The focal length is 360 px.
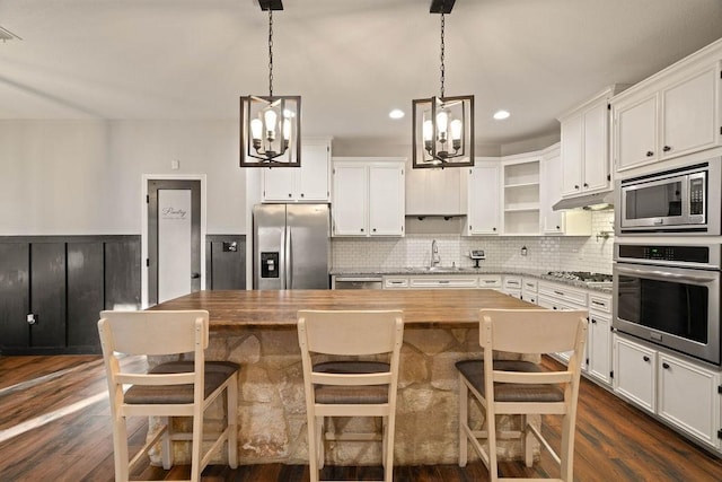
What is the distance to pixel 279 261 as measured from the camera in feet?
13.6

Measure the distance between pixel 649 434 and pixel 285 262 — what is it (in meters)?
3.43

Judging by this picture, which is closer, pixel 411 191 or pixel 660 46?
pixel 660 46

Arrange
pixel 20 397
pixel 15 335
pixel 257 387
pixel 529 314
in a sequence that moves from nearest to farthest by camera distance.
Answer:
1. pixel 529 314
2. pixel 257 387
3. pixel 20 397
4. pixel 15 335

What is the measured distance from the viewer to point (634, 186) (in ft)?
8.82

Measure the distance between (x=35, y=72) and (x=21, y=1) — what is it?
46.2 inches

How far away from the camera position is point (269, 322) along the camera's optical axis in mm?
1729

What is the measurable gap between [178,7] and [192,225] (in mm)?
2550

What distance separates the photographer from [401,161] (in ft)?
15.6

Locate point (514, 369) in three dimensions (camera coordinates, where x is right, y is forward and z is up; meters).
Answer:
(0.76, 1.78, -0.63)

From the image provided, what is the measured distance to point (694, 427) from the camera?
7.34ft

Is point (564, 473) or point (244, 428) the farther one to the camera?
point (244, 428)

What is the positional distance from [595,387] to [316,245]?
3.03 meters

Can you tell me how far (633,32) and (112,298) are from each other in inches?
214

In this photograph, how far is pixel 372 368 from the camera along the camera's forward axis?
180cm

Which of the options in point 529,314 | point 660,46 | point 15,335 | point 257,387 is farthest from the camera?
point 15,335

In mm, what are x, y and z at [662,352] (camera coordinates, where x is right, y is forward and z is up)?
(2032, 2445, -752)

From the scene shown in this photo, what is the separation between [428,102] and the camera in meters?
2.09

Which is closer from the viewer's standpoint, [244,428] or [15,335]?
[244,428]

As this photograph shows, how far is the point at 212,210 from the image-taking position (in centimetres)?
421

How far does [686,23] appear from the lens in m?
2.30

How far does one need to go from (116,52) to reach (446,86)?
2.61 meters

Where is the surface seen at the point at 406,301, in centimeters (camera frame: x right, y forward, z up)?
(28, 222, -37)
